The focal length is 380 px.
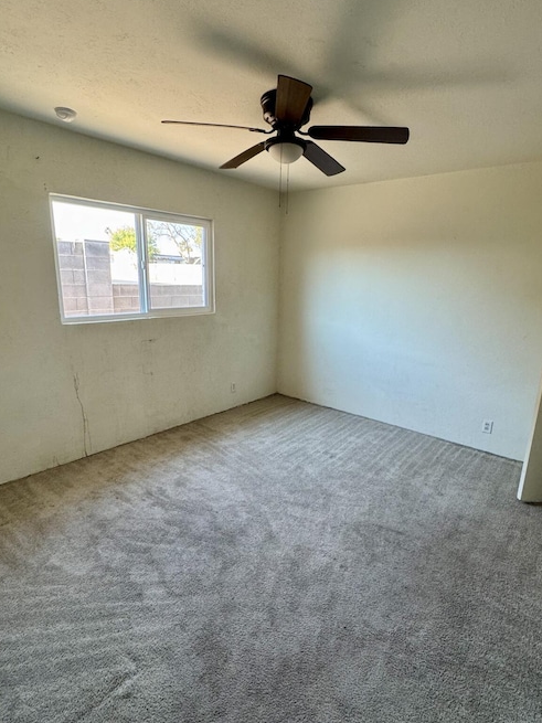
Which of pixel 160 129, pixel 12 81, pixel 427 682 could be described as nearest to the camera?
pixel 427 682

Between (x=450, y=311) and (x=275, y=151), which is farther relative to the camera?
(x=450, y=311)

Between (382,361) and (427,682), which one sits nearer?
(427,682)

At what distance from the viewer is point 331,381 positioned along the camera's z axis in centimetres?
433

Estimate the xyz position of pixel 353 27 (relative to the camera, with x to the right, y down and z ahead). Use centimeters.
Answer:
(32, -129, 144)

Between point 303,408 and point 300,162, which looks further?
point 303,408

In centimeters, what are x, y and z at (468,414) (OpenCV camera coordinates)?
(183, 49, 334)

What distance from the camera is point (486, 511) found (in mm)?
2426

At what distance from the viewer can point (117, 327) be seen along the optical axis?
3219 millimetres

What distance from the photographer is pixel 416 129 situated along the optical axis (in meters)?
2.32

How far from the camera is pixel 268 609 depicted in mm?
1717

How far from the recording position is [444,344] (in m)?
3.41

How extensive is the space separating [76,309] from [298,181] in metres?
2.39

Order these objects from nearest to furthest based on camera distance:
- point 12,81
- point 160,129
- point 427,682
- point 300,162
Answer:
1. point 427,682
2. point 12,81
3. point 160,129
4. point 300,162

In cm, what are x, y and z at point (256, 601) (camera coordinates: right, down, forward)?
(-6, 113, 177)

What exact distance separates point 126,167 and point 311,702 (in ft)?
11.5

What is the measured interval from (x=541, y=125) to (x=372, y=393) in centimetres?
260

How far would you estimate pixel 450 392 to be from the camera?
3425mm

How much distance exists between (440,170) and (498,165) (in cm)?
44

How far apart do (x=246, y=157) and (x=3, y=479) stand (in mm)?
2748

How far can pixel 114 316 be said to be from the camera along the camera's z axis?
127 inches

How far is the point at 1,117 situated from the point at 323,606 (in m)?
3.37

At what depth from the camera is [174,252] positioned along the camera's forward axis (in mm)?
3559
